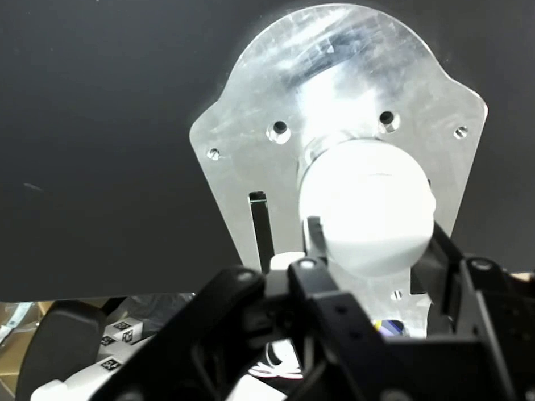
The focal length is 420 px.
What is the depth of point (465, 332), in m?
0.11
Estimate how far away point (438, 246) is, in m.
0.14
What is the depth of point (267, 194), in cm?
28.8
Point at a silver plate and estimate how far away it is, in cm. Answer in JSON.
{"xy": [336, 66], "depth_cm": 24.8}
